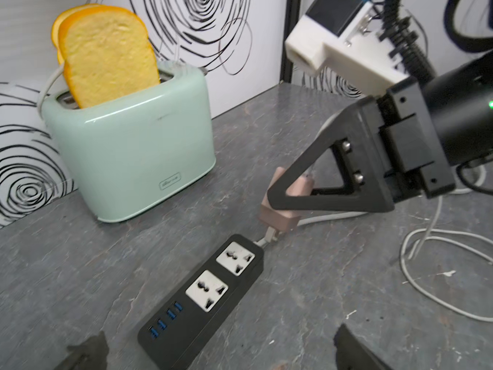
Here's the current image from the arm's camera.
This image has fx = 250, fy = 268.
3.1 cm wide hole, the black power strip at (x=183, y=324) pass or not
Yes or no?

no

